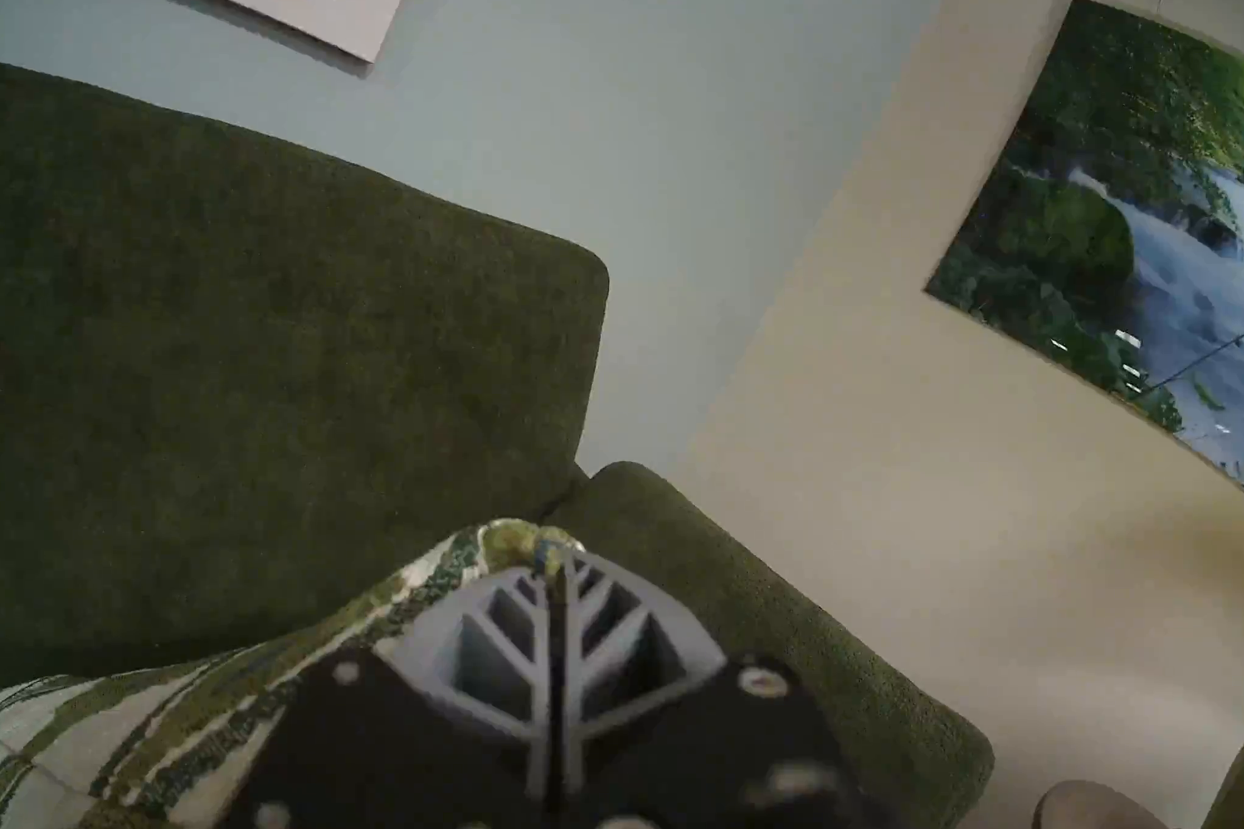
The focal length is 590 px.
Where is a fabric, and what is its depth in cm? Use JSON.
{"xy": [914, 752], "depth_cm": 41.3}
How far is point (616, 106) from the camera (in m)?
0.990
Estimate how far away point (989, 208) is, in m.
1.220
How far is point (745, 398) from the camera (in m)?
1.633
